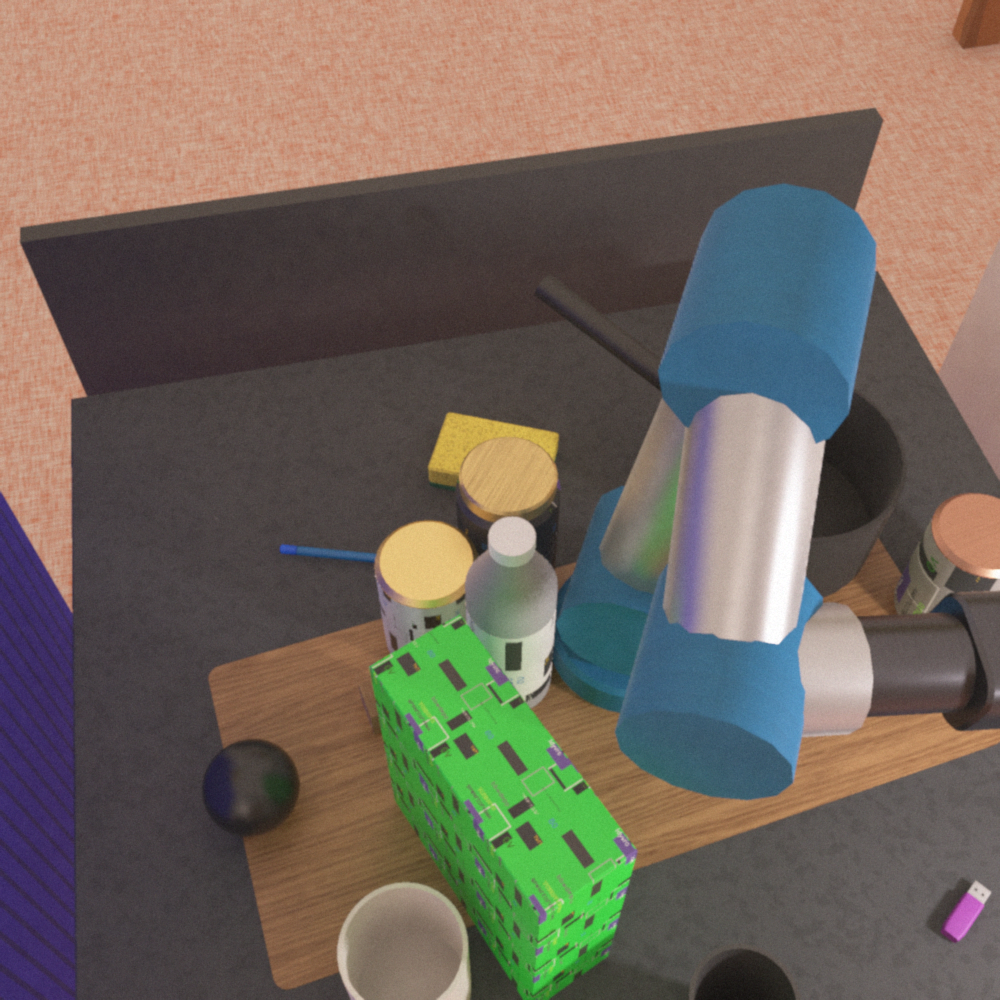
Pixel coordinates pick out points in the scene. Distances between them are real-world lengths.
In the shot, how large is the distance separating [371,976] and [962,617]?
1.434 feet

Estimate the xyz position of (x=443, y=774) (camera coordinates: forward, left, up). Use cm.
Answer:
(63.7, 3.1, -14.9)

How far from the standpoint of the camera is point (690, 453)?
0.611 m

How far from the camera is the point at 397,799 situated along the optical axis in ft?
2.720

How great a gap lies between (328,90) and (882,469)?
1872 millimetres

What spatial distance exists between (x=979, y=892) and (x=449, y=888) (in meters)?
0.361

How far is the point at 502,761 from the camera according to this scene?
2.103 ft

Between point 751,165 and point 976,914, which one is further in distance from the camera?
point 751,165

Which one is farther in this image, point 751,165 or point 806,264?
point 751,165

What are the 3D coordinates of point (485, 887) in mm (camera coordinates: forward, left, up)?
(688, 9, -227)

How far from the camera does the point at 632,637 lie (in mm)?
806

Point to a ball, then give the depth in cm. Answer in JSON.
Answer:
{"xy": [250, 787], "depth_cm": 78.2}

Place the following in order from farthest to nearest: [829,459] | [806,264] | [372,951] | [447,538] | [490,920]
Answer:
1. [829,459]
2. [447,538]
3. [372,951]
4. [490,920]
5. [806,264]

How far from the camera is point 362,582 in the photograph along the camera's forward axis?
3.121ft

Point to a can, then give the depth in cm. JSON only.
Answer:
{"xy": [421, 579], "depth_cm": 82.3}

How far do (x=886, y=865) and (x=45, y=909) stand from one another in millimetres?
739

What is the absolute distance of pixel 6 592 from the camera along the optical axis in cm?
112.2

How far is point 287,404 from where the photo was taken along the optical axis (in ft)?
3.481

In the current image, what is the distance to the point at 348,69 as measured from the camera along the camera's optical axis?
252.3 cm
